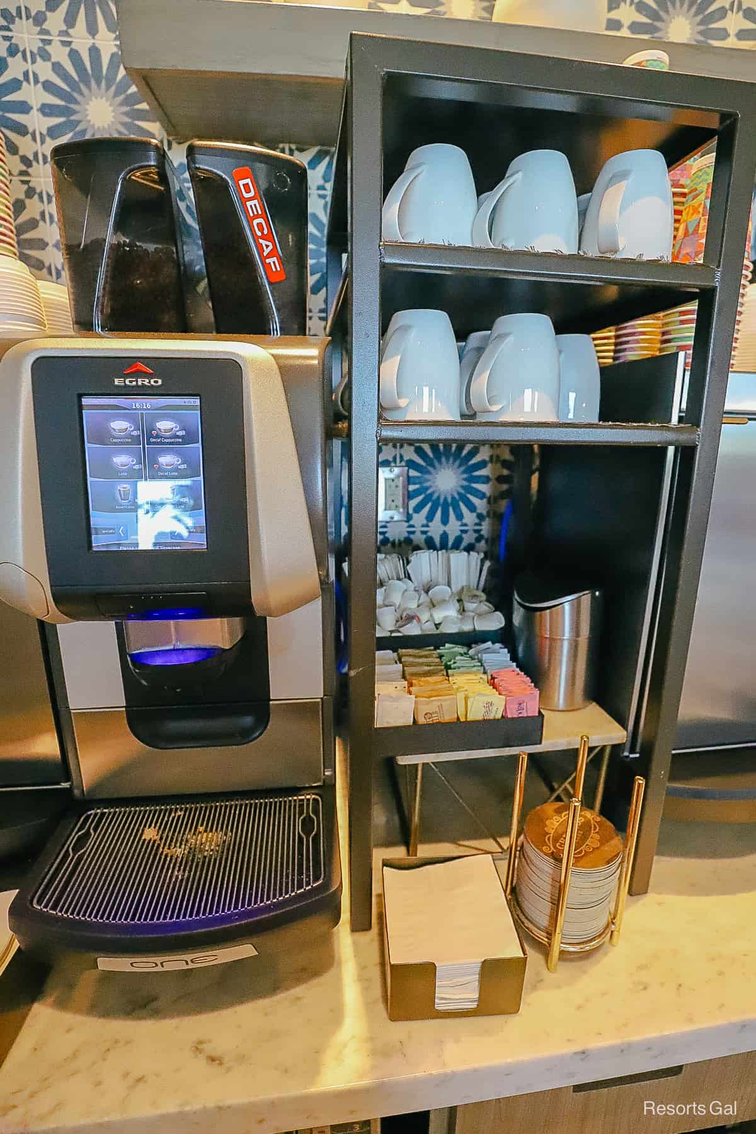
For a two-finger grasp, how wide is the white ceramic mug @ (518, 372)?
0.081 m

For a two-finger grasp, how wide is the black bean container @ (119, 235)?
0.123 m

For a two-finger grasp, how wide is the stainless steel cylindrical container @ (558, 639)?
0.108 m

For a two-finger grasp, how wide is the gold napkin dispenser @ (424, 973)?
0.153 m

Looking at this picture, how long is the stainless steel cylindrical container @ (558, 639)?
0.171 m

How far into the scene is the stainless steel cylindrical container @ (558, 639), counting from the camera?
0.861 m

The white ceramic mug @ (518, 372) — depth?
0.680 m

